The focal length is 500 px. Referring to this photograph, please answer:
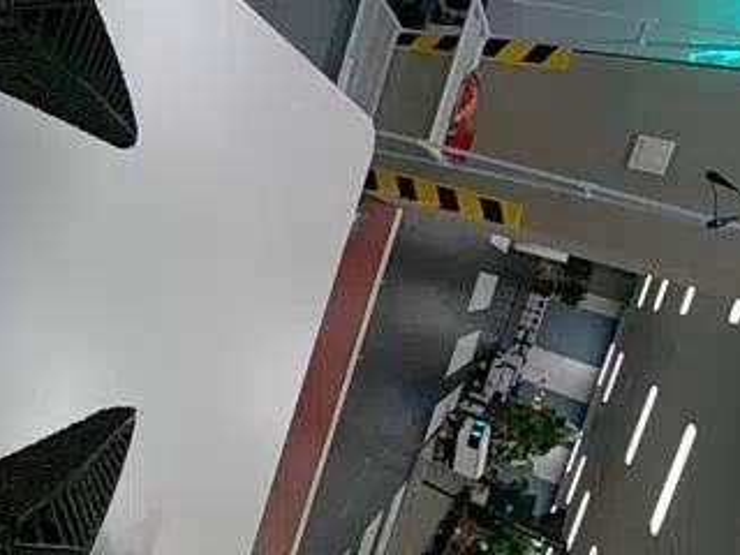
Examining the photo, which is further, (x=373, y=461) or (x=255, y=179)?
(x=373, y=461)

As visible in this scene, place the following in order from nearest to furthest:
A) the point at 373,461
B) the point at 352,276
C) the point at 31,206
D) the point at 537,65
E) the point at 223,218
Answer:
the point at 31,206
the point at 223,218
the point at 537,65
the point at 352,276
the point at 373,461

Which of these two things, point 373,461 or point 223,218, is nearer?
point 223,218

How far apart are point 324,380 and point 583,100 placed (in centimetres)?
199.2

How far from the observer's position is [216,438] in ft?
1.49

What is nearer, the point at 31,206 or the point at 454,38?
the point at 31,206

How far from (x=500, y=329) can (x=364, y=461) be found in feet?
24.39

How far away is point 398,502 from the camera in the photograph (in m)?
6.29

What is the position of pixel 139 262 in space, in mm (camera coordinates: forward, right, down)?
(310, -147, -10)

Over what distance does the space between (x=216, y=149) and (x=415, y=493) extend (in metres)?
7.28

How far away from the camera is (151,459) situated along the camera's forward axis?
0.38 m

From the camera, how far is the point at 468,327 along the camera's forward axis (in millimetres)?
6982

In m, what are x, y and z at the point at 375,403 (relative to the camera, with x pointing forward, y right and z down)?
(4.017, 0.039, 1.007)

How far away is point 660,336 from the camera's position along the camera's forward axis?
8375 millimetres

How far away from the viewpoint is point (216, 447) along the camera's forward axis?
458 mm

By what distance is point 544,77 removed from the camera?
6.535 feet

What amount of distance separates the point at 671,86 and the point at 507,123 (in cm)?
56.3

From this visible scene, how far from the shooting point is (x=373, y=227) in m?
2.90

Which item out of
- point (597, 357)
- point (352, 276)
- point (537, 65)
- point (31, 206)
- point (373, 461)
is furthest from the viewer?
point (597, 357)

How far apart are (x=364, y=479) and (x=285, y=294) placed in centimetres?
427.5

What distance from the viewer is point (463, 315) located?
6444 mm

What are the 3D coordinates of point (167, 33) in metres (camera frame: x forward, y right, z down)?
(0.277, -0.116, -0.139)

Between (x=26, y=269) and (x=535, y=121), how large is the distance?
2.03m
